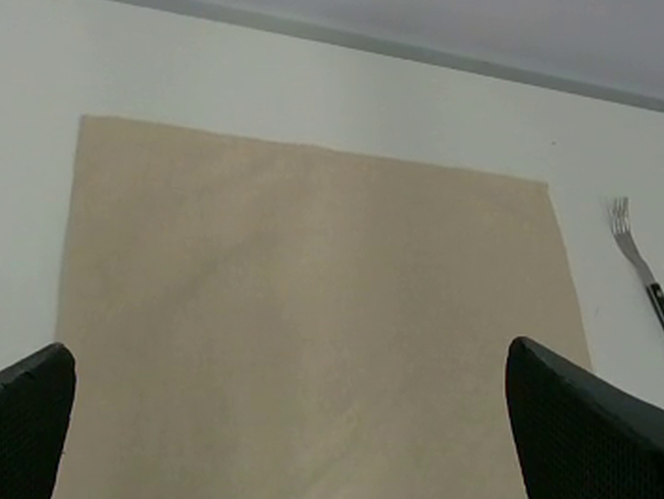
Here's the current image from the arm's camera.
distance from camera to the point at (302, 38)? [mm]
760 mm

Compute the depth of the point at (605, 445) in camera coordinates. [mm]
101 mm

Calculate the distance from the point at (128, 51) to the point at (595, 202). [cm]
53 cm

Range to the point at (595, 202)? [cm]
83 cm

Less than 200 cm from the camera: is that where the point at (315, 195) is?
yes

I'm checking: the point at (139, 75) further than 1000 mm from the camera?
no

